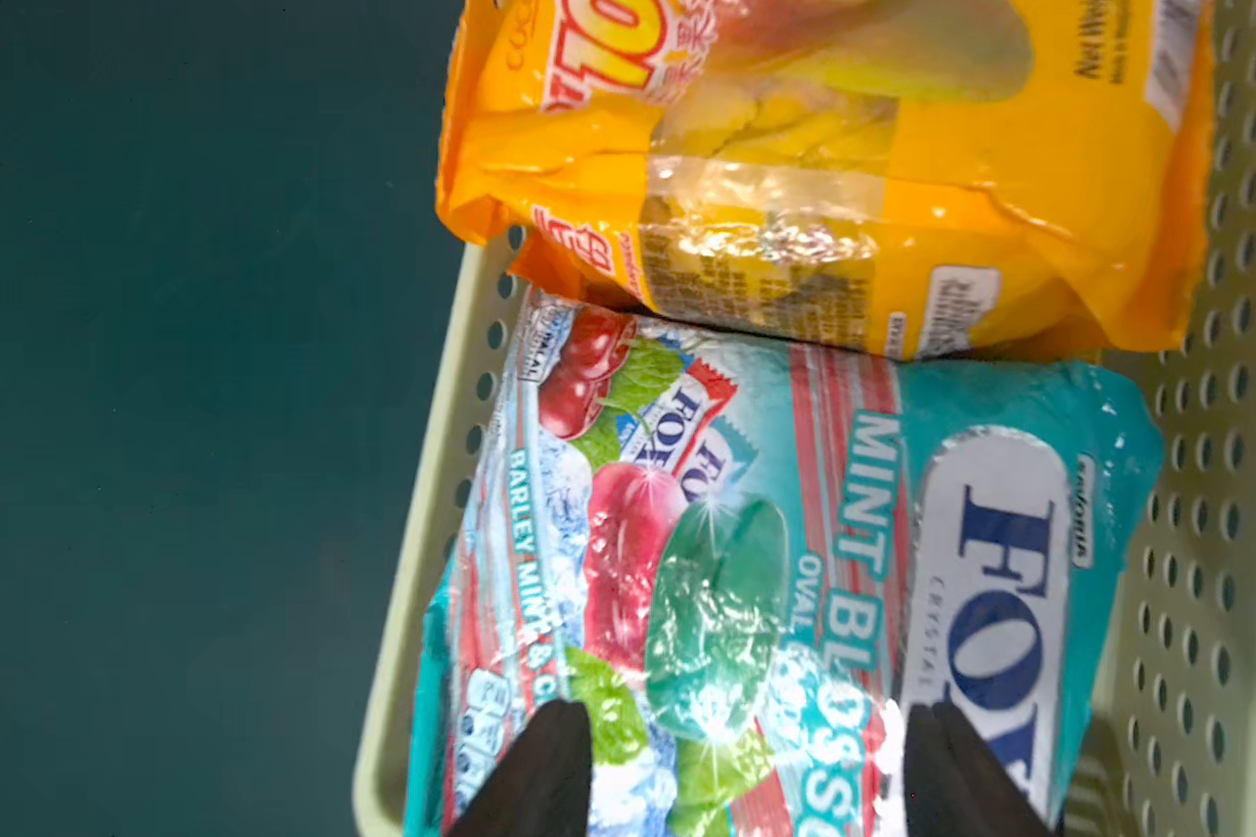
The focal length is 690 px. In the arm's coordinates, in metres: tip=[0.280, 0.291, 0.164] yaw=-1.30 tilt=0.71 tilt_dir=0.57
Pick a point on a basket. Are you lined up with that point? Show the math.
Basket: at (1217, 498)
Where the gripper would land, going straight down: (793, 670)
Gap right in the image ≈ 0.099 m
Gap up in the image ≈ 0.035 m
Image right, in the arm's axes = (cos(yaw), sin(yaw)) = (cos(-1.30), sin(-1.30)) = (0.267, -0.964)
Image up, in the arm's axes = (-sin(yaw), cos(yaw)) = (0.964, 0.267)
Move = gap right · image right + gap up · image up = 0.099 · (0.267, -0.964) + 0.035 · (0.964, 0.267) = (0.060, -0.086) m
New position = tip + move = (0.280, 0.291) + (0.060, -0.086) = (0.340, 0.205) m
Length of the move = √(0.060² + (-0.086)²) = 0.105 m
Lined up (within 0.02 m)? 0.105 ≥ 0.02, so no
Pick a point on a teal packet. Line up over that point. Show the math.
Teal packet: at (739, 541)
Where the gripper would land, going straight down: (793, 670)
Gap right in the image ≈ -0.011 m
Gap up in the image ≈ 0.025 m
Image right, in the arm's axes = (cos(yaw), sin(yaw)) = (cos(-1.30), sin(-1.30)) = (0.267, -0.964)
Image up, in the arm's axes = (-sin(yaw), cos(yaw)) = (0.964, 0.267)
Move = gap right · image right + gap up · image up = -0.011 · (0.267, -0.964) + 0.025 · (0.964, 0.267) = (0.021, 0.017) m
New position = tip + move = (0.280, 0.291) + (0.021, 0.017) = (0.301, 0.308) m
Length of the move = √(0.021² + 0.017²) = 0.027 m
Lined up to begin with (within 0.02 m)? 0.027 ≥ 0.02, so no
